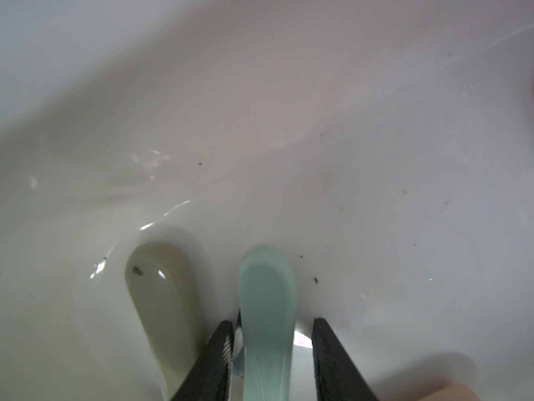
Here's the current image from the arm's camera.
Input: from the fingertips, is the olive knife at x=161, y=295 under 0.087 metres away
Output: Yep.
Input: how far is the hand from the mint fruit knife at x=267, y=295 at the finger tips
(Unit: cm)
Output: I estimate 2.4 centimetres.
